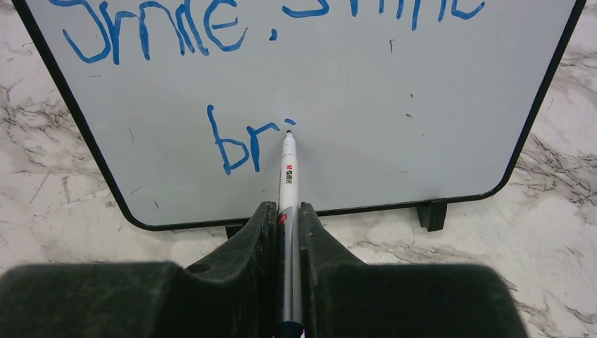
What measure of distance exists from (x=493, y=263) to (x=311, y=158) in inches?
7.28

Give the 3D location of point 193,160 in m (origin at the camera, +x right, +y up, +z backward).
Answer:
(-0.072, 0.007, -0.206)

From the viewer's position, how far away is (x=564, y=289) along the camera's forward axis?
252 millimetres

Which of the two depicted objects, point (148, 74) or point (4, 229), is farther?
point (4, 229)

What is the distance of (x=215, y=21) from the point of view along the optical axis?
0.160 meters

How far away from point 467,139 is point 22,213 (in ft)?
1.191

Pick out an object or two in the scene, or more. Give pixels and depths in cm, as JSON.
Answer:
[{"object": "whiteboard", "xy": [422, 120], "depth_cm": 20.1}]

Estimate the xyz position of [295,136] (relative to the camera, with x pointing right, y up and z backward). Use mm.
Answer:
(-4, 23, -202)

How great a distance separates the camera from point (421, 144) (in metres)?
0.212

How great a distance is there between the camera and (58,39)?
0.514 ft

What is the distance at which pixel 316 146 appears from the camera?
0.207m

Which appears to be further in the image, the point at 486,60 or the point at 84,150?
the point at 84,150

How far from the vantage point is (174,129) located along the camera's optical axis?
0.630ft

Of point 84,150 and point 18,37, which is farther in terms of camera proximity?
point 18,37

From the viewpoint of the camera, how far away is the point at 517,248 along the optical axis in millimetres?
263

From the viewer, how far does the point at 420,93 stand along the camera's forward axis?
0.190 meters

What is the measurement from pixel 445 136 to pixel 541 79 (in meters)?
0.064

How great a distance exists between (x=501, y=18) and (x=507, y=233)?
0.611 feet
